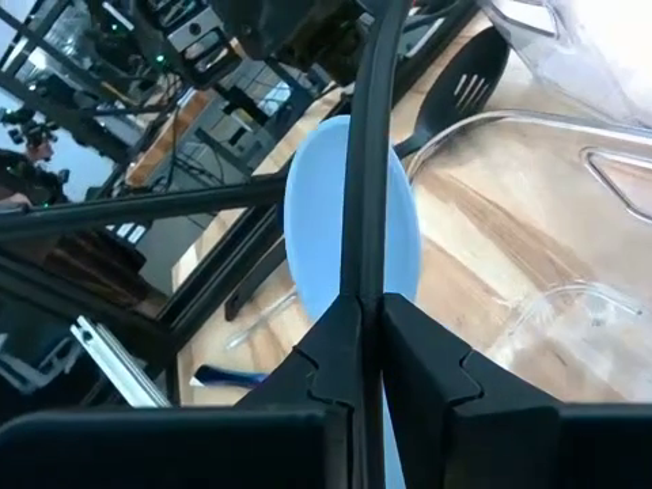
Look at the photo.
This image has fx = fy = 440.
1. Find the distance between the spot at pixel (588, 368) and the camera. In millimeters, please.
192 mm
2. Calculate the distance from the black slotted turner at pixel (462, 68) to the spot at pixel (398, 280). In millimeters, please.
260 mm
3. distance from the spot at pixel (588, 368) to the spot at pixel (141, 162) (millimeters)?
1422 mm
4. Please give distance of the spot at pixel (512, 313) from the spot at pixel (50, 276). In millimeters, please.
396 mm
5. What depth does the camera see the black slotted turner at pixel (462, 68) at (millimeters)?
346 mm
